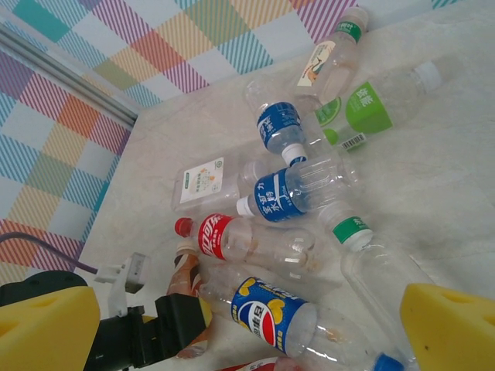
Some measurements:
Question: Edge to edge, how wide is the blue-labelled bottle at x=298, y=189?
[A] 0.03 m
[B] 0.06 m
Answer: B

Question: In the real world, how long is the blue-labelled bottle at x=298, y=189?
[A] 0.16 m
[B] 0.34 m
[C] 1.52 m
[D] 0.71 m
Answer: A

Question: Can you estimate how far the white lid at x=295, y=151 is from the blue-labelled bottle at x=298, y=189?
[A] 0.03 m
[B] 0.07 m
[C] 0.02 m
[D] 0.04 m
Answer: B

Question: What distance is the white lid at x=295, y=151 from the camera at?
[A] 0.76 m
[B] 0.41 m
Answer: B

